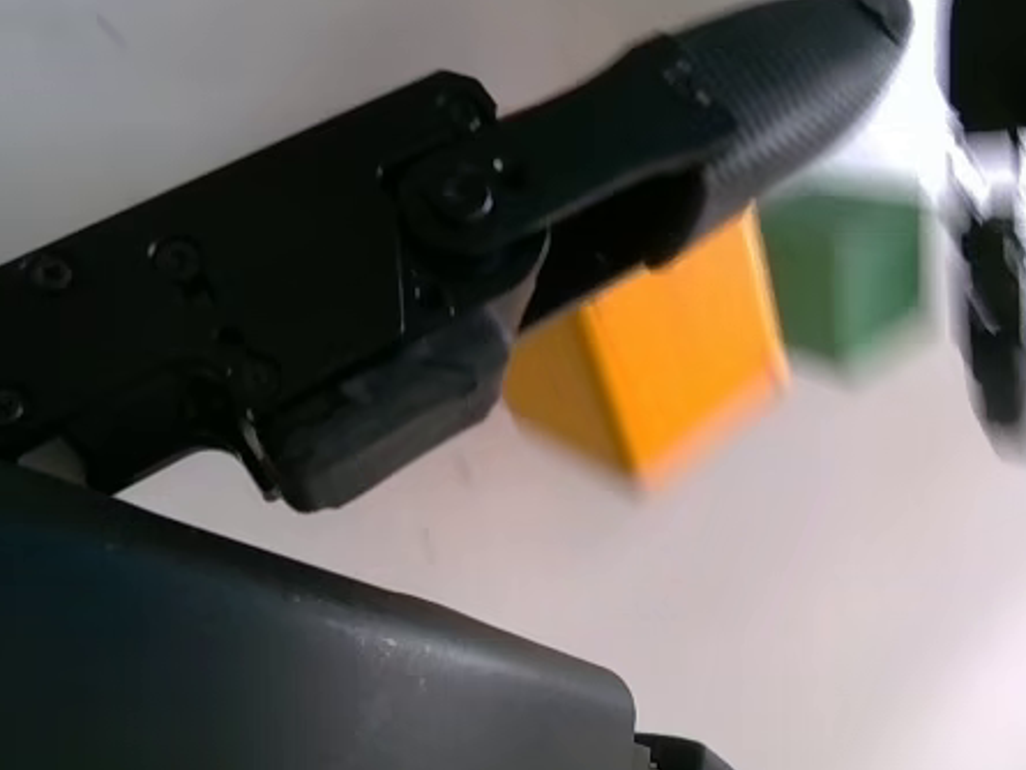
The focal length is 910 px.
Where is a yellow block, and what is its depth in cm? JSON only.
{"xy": [644, 374], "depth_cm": 16.8}
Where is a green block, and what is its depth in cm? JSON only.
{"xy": [845, 247], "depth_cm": 26.7}
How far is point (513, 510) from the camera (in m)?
0.290
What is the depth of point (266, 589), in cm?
6.3
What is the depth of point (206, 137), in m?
0.202
